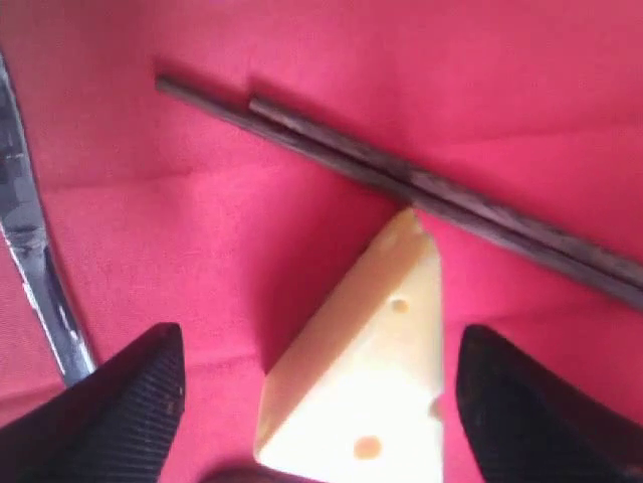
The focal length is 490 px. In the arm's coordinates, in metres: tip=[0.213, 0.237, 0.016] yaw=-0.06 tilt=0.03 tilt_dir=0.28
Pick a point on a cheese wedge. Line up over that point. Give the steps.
Cheese wedge: pixel (372, 373)
Spot straight below the gripper: (326, 360)
Error right in the image ≈ 0.011 m
Error up in the image ≈ -0.001 m
Image right, in the arm's axes = (cos(yaw), sin(yaw)) = (cos(-0.06), sin(-0.06)) = (0.998, -0.060)
Image up, in the arm's axes = (-sin(yaw), cos(yaw)) = (0.060, 0.998)
Move = error right · image right + error up · image up = 0.011 · (0.998, -0.060) + (-0.001) · (0.060, 0.998) = (0.011, -0.002) m
New position = tip + move = (0.213, 0.237) + (0.011, -0.002) = (0.224, 0.235) m
Distance to move = √(0.011² + (-0.002)²) = 0.011 m
Lined up to begin with (within 0.02 m)? 0.011 < 0.02, so yes
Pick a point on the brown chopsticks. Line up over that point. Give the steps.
Brown chopsticks: pixel (402, 180)
Spot straight below the gripper: (326, 360)
Error right in the image ≈ 0.022 m
Error up in the image ≈ 0.036 m
Image right, in the arm's axes = (cos(yaw), sin(yaw)) = (cos(-0.06), sin(-0.06)) = (0.998, -0.060)
Image up, in the arm's axes = (-sin(yaw), cos(yaw)) = (0.060, 0.998)
Move = error right · image right + error up · image up = 0.022 · (0.998, -0.060) + 0.036 · (0.060, 0.998) = (0.024, 0.035) m
New position = tip + move = (0.213, 0.237) + (0.024, 0.035) = (0.237, 0.272) m
Distance to move = √(0.024² + 0.035²) = 0.042 m
Lined up to begin with (within 0.02 m)? 0.042 ≥ 0.02, so no
